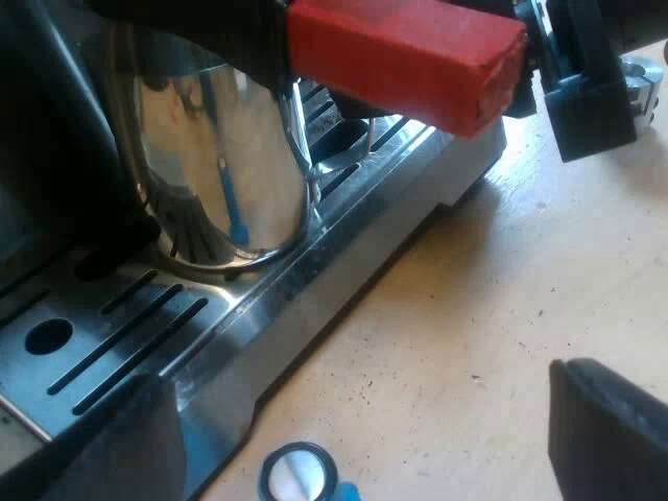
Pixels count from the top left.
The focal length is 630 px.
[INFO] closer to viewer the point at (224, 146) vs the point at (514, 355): The point at (224, 146).
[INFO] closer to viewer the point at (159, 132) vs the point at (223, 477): The point at (159, 132).
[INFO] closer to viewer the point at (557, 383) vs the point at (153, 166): The point at (557, 383).
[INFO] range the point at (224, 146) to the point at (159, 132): 2.4 cm.
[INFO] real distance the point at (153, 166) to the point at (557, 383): 18.1 cm.
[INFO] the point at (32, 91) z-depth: 24.3 cm.
